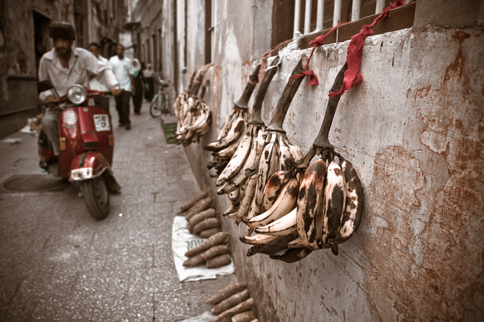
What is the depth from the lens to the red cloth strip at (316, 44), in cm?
136.3
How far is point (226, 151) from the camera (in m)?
1.91
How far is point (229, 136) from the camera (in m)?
1.92
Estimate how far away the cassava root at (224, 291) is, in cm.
227.5
